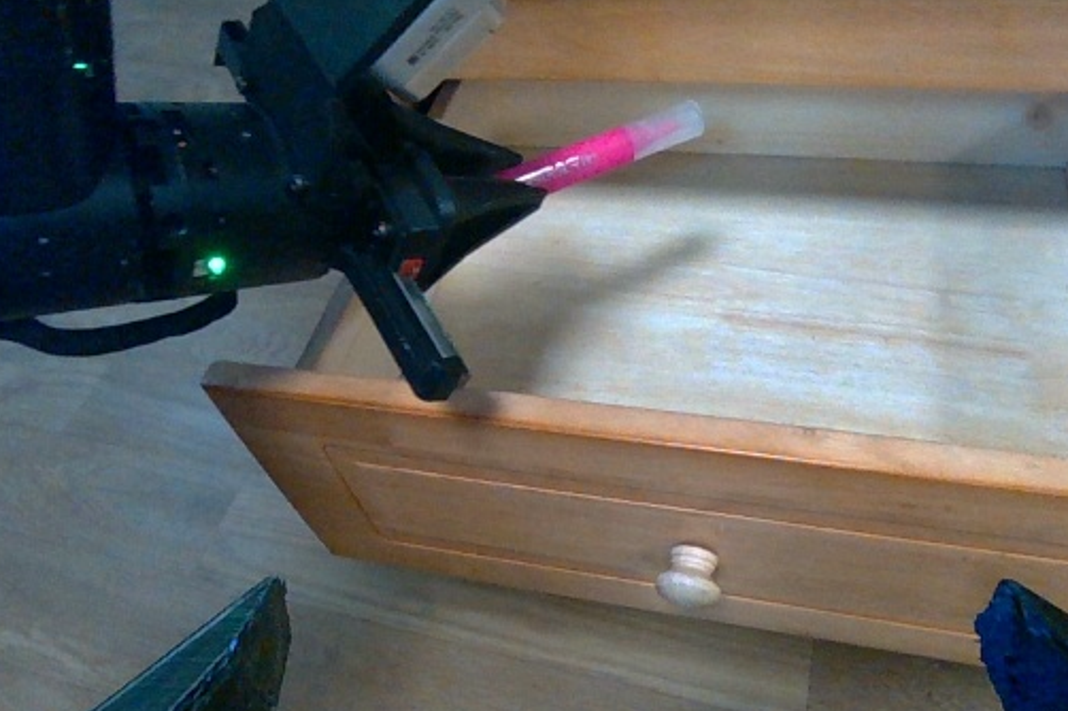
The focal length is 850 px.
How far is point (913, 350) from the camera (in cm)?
39.5
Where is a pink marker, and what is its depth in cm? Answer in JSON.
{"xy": [641, 139], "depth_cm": 35.7}
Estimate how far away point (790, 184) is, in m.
0.47
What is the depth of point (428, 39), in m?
0.23
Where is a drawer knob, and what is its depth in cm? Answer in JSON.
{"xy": [688, 586], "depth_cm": 30.5}
